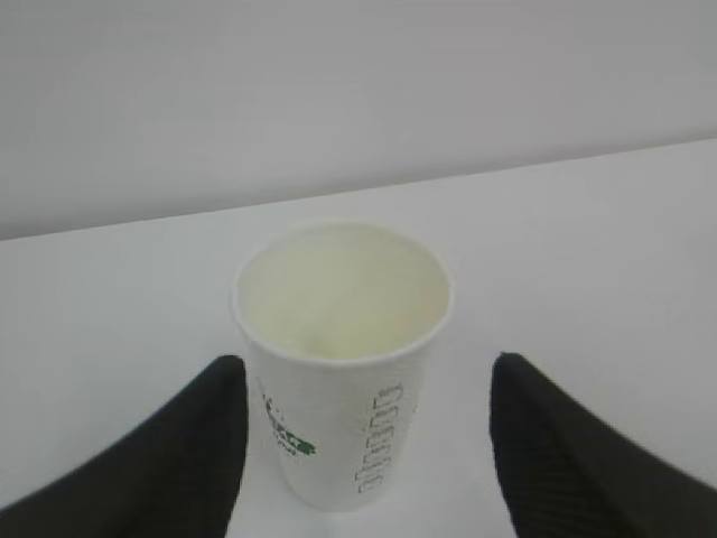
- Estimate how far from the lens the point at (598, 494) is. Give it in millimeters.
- Roughly 73mm.
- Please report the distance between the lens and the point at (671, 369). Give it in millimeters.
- I'd say 337mm.
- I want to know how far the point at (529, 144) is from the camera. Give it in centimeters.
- 56.6cm from the camera.
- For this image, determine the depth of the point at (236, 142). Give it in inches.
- 18.3in from the camera.
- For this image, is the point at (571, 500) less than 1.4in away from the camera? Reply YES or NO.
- NO
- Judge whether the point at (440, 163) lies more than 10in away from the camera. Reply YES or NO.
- YES
